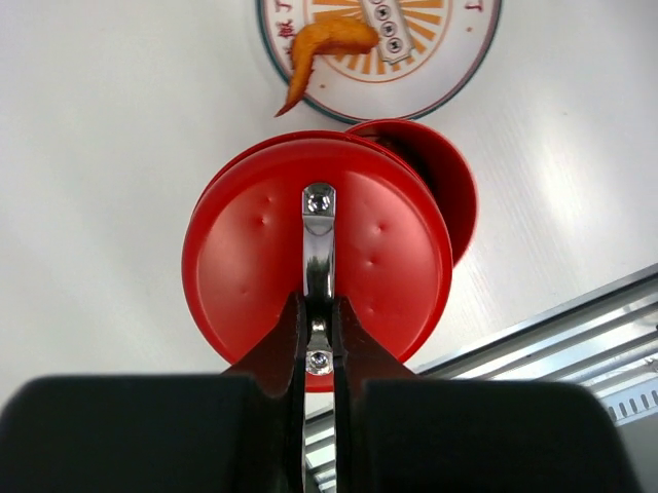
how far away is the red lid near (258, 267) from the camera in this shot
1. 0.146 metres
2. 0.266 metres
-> 1
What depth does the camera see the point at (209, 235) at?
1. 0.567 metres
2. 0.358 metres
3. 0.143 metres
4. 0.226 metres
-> 3
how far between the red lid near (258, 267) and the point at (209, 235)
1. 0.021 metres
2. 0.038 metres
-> 1
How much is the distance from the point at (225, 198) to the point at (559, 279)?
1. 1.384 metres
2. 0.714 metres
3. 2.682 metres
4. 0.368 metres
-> 4
